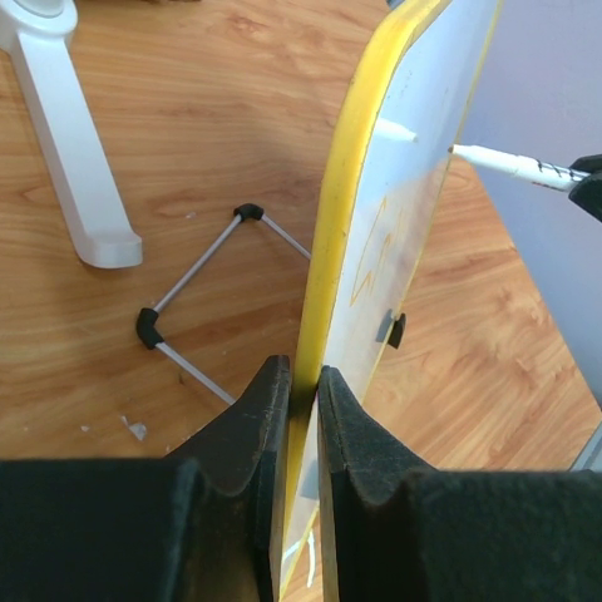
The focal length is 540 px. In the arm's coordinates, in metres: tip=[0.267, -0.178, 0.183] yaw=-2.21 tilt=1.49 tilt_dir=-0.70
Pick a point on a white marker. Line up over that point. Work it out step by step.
White marker: pixel (552, 176)
Going straight down, the gripper lands at: (302, 373)
Error right in the image ~ 0.099 m
Error up in the image ~ 0.110 m
Image right, in the arm's axes = (cos(yaw), sin(yaw)) = (cos(-2.21), sin(-2.21)) = (-0.597, -0.803)
Image up, in the arm's axes = (-sin(yaw), cos(yaw)) = (0.803, -0.597)
Move = error right * image right + error up * image up = 0.099 * (-0.597, -0.803) + 0.110 * (0.803, -0.597) = (0.029, -0.145) m
Goal = tip + move = (0.267, -0.178) + (0.029, -0.145) = (0.296, -0.323) m
Distance to move = sqrt(0.029**2 + (-0.145)**2) = 0.148 m
Already lined up (within 0.02 m)? 0.148 >= 0.02, so no
